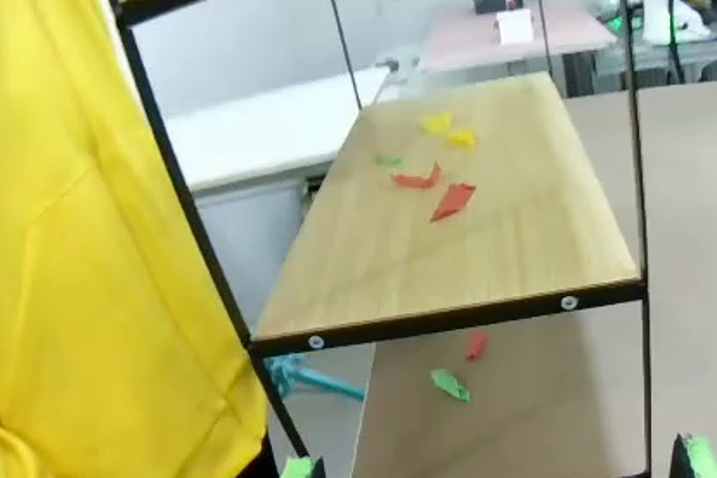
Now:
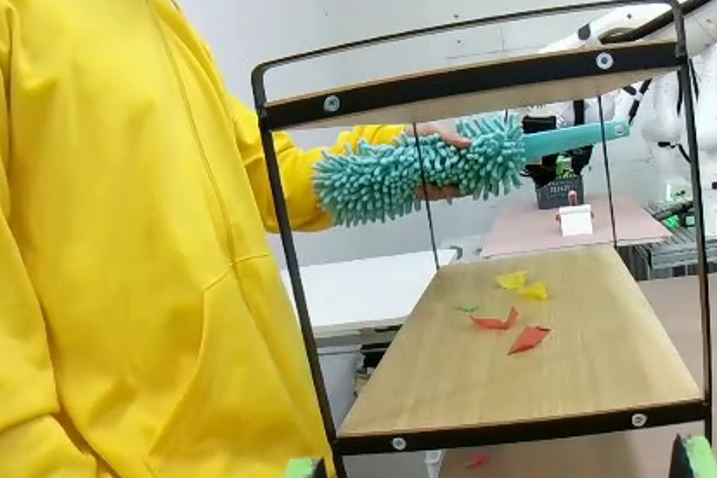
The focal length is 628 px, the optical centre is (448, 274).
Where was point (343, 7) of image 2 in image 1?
out of view
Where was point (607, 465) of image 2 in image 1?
hidden
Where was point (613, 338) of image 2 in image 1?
[545, 197]
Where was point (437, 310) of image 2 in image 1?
[356, 167]
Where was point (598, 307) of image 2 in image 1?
[529, 154]
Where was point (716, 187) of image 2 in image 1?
out of view
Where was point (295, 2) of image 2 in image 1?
out of view
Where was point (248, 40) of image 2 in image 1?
out of view
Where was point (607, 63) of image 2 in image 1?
out of view
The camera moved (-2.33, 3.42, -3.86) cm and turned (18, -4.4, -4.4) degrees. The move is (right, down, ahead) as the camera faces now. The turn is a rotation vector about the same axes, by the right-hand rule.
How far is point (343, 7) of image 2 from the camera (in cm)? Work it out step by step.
In image 1: out of view, so can't triangulate
Estimated depth ≈ 349.8 cm
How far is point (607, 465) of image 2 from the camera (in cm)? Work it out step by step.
In image 1: hidden, so can't triangulate
Estimated depth ≈ 54.3 cm
